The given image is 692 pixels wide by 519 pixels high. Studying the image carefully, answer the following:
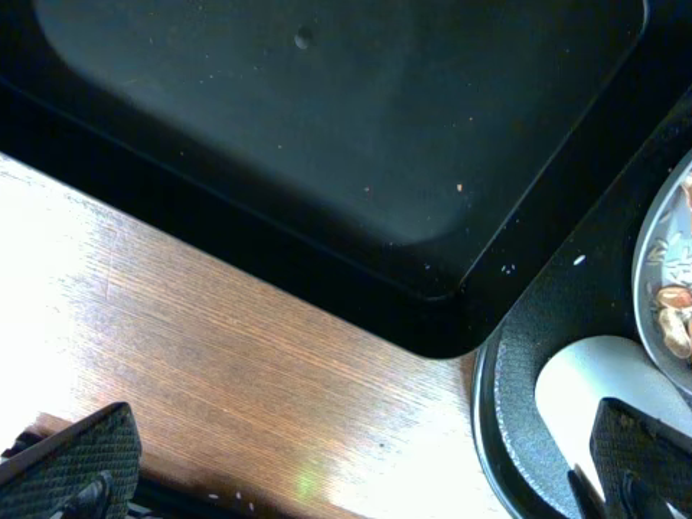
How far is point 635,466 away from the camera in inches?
3.09

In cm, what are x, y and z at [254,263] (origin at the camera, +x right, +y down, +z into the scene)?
(-4.2, 0.2, 21.9)

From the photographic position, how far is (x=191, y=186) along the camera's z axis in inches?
9.15

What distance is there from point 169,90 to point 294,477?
252mm

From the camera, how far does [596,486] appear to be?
0.660ft

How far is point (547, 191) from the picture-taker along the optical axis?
8.42 inches

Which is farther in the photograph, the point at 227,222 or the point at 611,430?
the point at 227,222

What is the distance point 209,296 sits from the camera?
0.266 metres

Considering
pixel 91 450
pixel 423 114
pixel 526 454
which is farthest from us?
pixel 526 454

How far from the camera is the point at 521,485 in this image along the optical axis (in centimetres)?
29.8

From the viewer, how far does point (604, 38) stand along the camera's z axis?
19.3 cm

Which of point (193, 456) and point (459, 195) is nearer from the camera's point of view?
point (459, 195)

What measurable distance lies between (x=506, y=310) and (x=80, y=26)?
0.228 meters

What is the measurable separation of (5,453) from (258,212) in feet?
0.858

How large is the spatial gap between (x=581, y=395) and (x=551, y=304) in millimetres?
48

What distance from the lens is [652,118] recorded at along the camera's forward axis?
7.11 inches

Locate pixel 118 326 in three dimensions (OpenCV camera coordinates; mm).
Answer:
(-133, 39, 279)

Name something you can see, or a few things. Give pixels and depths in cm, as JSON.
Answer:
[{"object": "shallow black tray", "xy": [310, 130], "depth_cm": 22.0}]
